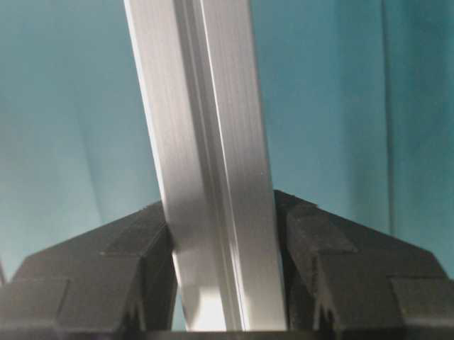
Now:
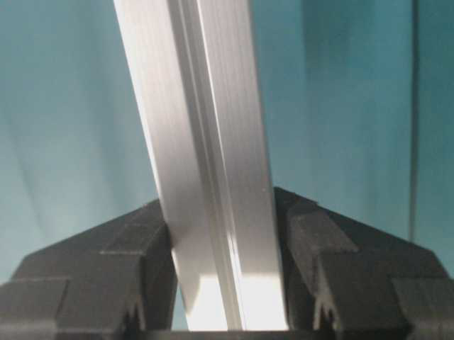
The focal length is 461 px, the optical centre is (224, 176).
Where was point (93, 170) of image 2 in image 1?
[145, 168]
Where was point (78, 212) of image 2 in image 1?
[130, 202]
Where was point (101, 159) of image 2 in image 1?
[151, 160]
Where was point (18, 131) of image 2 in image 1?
[92, 136]
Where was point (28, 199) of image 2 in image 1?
[93, 190]
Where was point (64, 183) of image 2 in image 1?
[122, 178]
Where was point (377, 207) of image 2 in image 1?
[363, 206]
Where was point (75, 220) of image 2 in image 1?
[127, 208]
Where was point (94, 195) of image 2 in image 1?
[144, 188]
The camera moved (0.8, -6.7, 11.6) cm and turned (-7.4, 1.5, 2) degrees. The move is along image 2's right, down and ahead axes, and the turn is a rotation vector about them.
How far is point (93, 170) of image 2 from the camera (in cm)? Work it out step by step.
Same point in image 1: (145, 168)
Lens distortion: small
With the camera's turn undone = (145, 168) rotated by (7.4, -1.5, -2) degrees = (130, 111)
Shift in y = 111 - 170 = -59 px
Pixels from centre = 111 - 176 = -65 px
Depth = (focal length · move down - pixels from centre · move ahead) / shift = (461 · (-6.7) - (-65) · 11.6) / (-59) = (-3088.7 - (-754)) / (-59) = -2334.7 / (-59) = 39.6 cm
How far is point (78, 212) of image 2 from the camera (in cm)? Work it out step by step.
Same point in image 1: (130, 202)
Lens distortion: small
With the camera's turn undone = (130, 202) rotated by (7.4, -1.5, -2) degrees = (117, 146)
Shift in y = 146 - 212 = -66 px
Pixels from centre = 146 - 176 = -30 px
Depth = (focal length · move down - pixels from centre · move ahead) / shift = (461 · (-6.7) - (-30) · 11.6) / (-66) = (-3088.7 - (-348)) / (-66) = -2740.7 / (-66) = 41.5 cm
